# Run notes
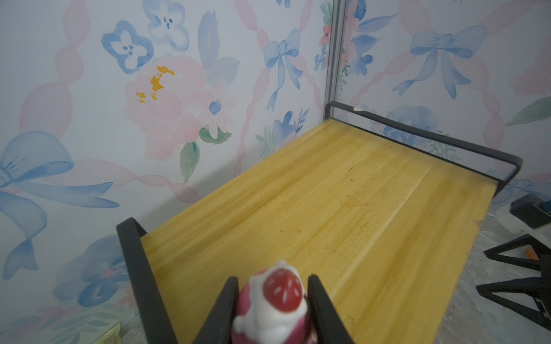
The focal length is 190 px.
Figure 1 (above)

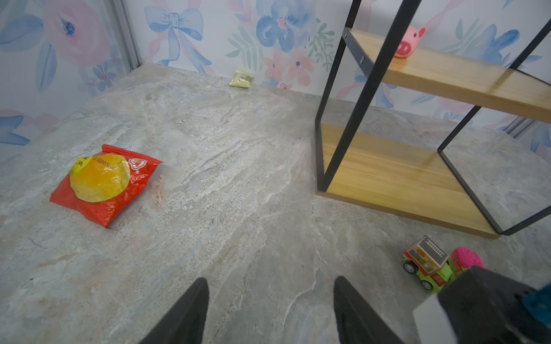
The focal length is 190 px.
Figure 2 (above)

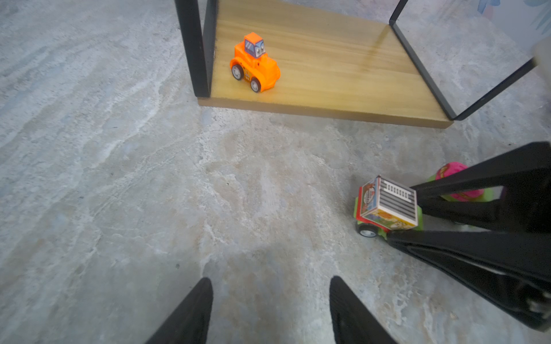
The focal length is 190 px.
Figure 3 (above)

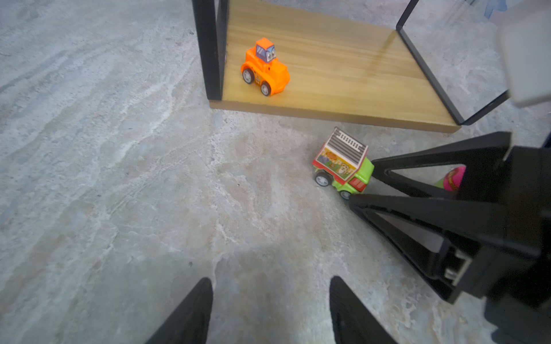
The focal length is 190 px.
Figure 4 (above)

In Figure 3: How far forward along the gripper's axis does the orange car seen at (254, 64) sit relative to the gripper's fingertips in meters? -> 0.138
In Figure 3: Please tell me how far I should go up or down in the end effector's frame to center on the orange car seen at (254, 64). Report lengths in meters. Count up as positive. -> 0.094
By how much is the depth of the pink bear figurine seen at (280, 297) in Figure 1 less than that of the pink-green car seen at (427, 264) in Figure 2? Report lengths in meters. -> 0.157
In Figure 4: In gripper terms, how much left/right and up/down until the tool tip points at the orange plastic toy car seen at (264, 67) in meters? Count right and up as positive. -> -0.004, 0.092
